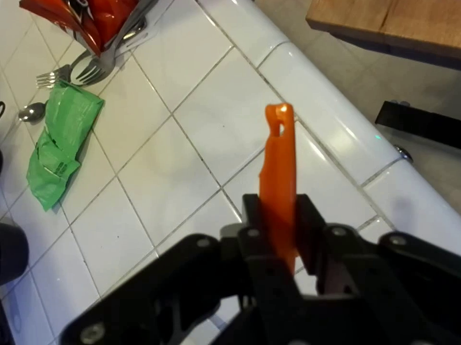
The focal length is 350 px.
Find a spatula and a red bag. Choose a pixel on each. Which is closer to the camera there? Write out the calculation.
Spatula: at (278, 153), depth ≈ 15.8 cm
Red bag: at (96, 21), depth ≈ 44.0 cm
Comparison: 15.8 < 44.0
Answer: spatula
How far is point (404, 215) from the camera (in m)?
0.280
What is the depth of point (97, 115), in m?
0.484
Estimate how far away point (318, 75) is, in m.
0.326
